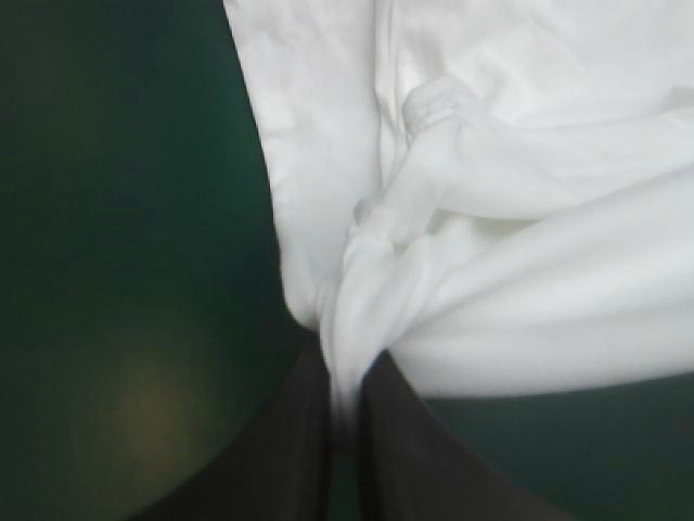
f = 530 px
Please tell me the depth of the spot at (111, 35) as seen from the camera. I need it in millimetres.
271 mm
In this picture, how far from the camera is the spot at (214, 102), in millimetres?
261 mm
As seen in the photo, which lies farther from the camera: the spot at (61, 176) or the spot at (243, 504)?
the spot at (61, 176)
Which is nearer to the camera, would you say: the spot at (351, 376) or the spot at (108, 62)?
the spot at (351, 376)
Give me the range from the camera to the spot at (33, 33). I need it in millimetres.
273 mm
what's the real distance the spot at (108, 62) to the spot at (33, 33)
I need it in millimetres.
44 mm
Estimate, in the real 3D scene, the distance from the spot at (61, 176) to the spot at (351, 376). I need it in millimetres.
212 mm
